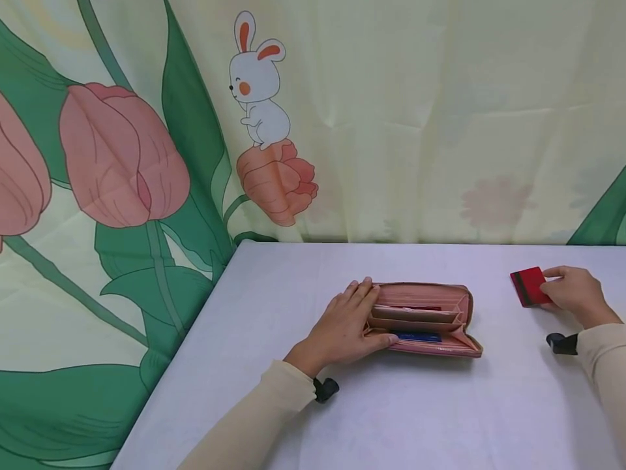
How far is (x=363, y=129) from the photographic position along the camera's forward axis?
590 mm

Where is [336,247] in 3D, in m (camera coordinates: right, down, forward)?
(0.061, 0.035, 0.797)

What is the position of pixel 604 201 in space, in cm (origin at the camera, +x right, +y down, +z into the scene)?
(58.6, -7.4, 58.3)

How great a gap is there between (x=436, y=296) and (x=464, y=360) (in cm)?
12.1

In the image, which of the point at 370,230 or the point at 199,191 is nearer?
the point at 199,191

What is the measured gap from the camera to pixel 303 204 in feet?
2.56

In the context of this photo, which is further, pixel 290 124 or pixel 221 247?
pixel 221 247

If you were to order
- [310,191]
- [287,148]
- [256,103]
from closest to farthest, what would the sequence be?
1. [256,103]
2. [287,148]
3. [310,191]

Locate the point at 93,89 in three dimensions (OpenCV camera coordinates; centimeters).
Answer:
(-34.7, -25.5, 50.1)

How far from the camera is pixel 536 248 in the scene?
2.158ft

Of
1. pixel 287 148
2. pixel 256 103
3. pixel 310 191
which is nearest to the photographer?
pixel 256 103

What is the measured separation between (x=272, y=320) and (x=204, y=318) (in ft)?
0.49

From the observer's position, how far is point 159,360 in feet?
1.92

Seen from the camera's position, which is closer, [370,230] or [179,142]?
[179,142]

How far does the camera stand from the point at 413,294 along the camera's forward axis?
0.54 meters

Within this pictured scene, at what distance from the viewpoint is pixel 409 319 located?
0.51m

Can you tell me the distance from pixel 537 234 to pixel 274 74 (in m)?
0.68

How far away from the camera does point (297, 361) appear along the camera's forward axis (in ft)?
1.41

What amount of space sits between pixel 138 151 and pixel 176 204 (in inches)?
5.06

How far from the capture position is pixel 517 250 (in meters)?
0.66

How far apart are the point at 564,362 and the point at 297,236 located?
0.61m

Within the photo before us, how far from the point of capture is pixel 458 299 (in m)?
0.52

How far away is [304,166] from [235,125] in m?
0.18
